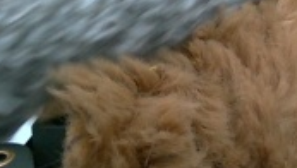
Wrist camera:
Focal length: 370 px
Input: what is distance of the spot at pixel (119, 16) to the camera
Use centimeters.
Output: 9.9 centimeters
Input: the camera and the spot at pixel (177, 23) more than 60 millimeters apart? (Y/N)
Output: Y
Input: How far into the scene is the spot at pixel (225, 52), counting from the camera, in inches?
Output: 4.0 inches
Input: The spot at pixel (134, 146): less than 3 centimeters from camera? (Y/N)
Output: N
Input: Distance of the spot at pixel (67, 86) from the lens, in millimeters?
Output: 96 millimeters
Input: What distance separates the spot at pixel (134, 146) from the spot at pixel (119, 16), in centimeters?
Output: 3.7 centimeters
